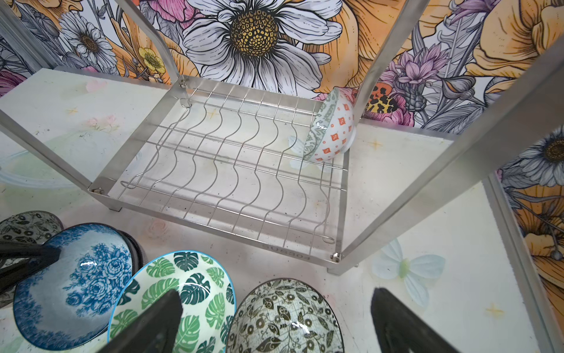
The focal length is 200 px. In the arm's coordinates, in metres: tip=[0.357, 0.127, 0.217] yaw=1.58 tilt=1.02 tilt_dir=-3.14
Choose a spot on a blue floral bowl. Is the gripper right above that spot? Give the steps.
Blue floral bowl: pixel (65, 299)
Where the gripper would land: (273, 310)
Offset right in the image ≈ -0.252 m
Offset up in the image ≈ 0.013 m
Image right, in the arm's axes = (cos(yaw), sin(yaw)) = (cos(1.58), sin(1.58)) = (-0.009, 1.000)
Image up, in the arm's axes = (-sin(yaw), cos(yaw)) = (-1.000, -0.009)
Move = offset right × image right + offset up × image up = -0.252 × (-0.009, 1.000) + 0.013 × (-1.000, -0.009) = (-0.011, -0.252) m
Target = tip + move = (0.357, 0.127) + (-0.011, -0.252) = (0.346, -0.125) m
Length of the move = √((-0.011)² + (-0.252)²) = 0.252 m
Lined up (within 0.02 m)? 0.252 ≥ 0.02, so no
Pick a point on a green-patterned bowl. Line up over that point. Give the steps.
Green-patterned bowl: pixel (186, 271)
Where the gripper would land: (273, 310)
Offset right in the image ≈ -0.112 m
Offset up in the image ≈ 0.042 m
Image right, in the arm's axes = (cos(yaw), sin(yaw)) = (cos(1.58), sin(1.58)) = (-0.009, 1.000)
Image up, in the arm's axes = (-sin(yaw), cos(yaw)) = (-1.000, -0.009)
Move = offset right × image right + offset up × image up = -0.112 × (-0.009, 1.000) + 0.042 × (-1.000, -0.009) = (-0.041, -0.112) m
Target = tip + move = (0.357, 0.127) + (-0.041, -0.112) = (0.316, 0.015) m
Length of the move = √((-0.041)² + (-0.112)²) = 0.119 m
Lined up to begin with (within 0.02 m)? 0.119 ≥ 0.02, so no
